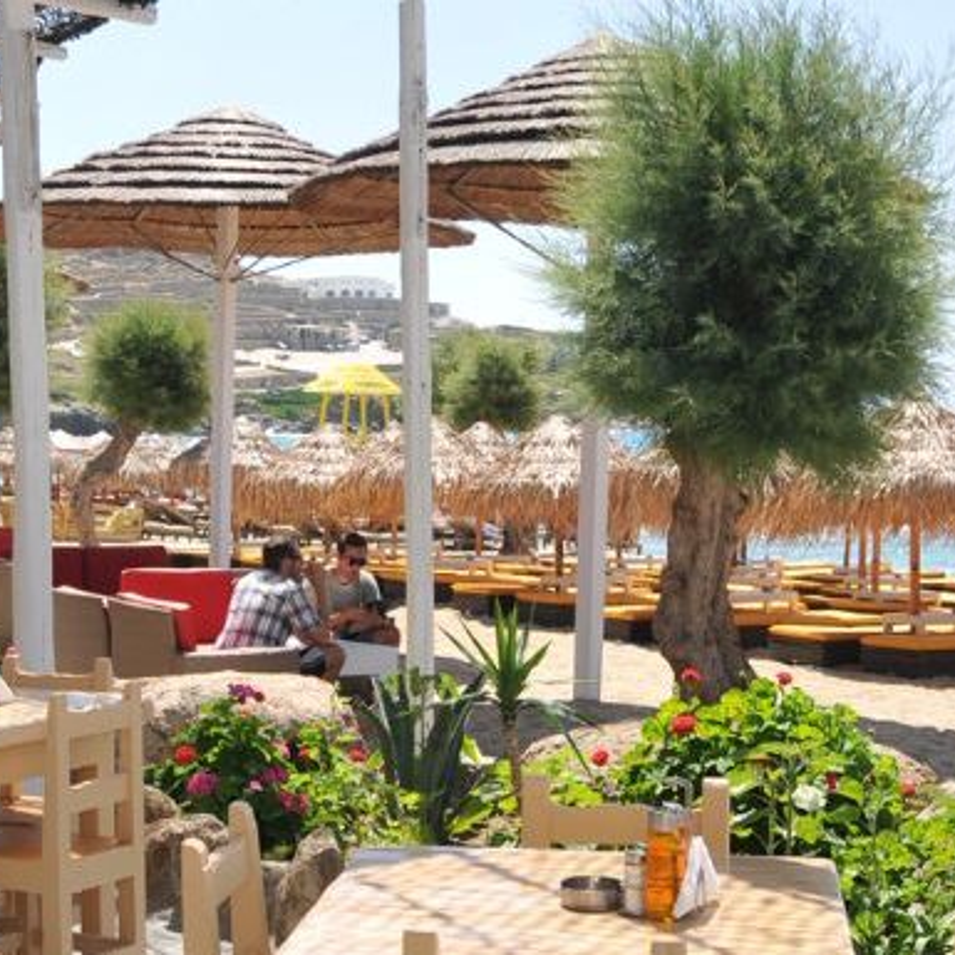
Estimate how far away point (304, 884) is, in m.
5.32
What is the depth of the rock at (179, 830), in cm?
594.9
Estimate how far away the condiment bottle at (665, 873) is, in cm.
346.7
